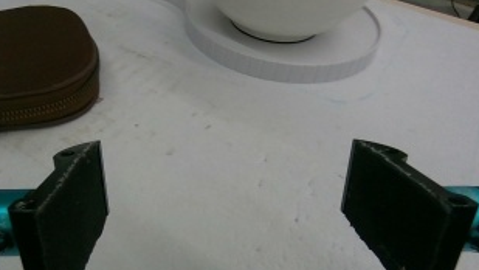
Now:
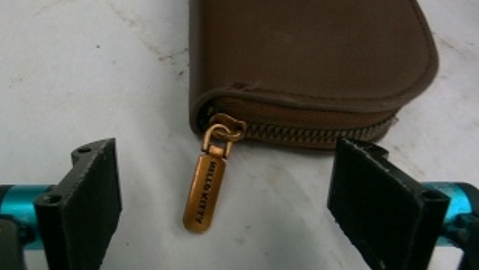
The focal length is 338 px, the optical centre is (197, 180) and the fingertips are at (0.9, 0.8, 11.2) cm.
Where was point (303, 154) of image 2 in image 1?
[36, 127]
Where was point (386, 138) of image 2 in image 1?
[93, 109]
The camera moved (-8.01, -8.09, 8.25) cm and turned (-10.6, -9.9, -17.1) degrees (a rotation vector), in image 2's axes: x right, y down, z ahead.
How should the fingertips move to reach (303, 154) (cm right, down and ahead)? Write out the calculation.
In image 1: (36, 127)
Lens distortion: small
Corrected for the turn = (36, 127) rotated by (10.6, 9.9, 17.1) degrees = (126, 29)
Disparity in x = 126 - 303 = -177 px
Pixels from centre = 126 - 197 = -71 px
Depth = (focal length · move right - pixels from centre · move ahead) / disparity = (338 · (-8.01) - (-71) · 8.25) / (-177) = (-2707.38 - (-585.75)) / (-177) = -2121.63 / (-177) = 12.0 cm
Right of the camera = (x - centre x) · depth / focal length = (303 - 197) · 12.0 / 338 = 3.8 cm
Down from the camera = (y - centre y) · depth / focal length = (154 - 180) · 12.0 / 338 = -0.9 cm
Offset = (right, down, depth) - fingertips = (3.8, -0.9, 12.0) - (0.9, 0.8, 11.2) = (2.9, -1.7, 0.8) cm
Would closing now pinch that exact spot? maybe
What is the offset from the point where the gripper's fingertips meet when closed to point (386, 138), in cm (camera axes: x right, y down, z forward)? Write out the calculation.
In image 1: (93, 109)
Lens distortion: small
Corrected for the turn = (93, 109) rotated by (10.6, 9.9, 17.1) degrees = (184, 24)
Disparity in x = 184 - 386 = -202 px
Pixels from centre = 184 - 197 = -13 px
Depth = (focal length · move right - pixels from centre · move ahead) / disparity = (338 · (-8.01) - (-13) · 8.25) / (-202) = (-2707.38 - (-107.25)) / (-202) = -2600.13 / (-202) = 12.9 cm
Right of the camera = (x - centre x) · depth / focal length = (386 - 197) · 12.9 / 338 = 7.2 cm
Down from the camera = (y - centre y) · depth / focal length = (138 - 180) · 12.9 / 338 = -1.6 cm
Offset = (right, down, depth) - fingertips = (7.2, -1.6, 12.9) - (0.9, 0.8, 11.2) = (6.3, -2.4, 1.7) cm
Would closing now pinch that exact spot? no
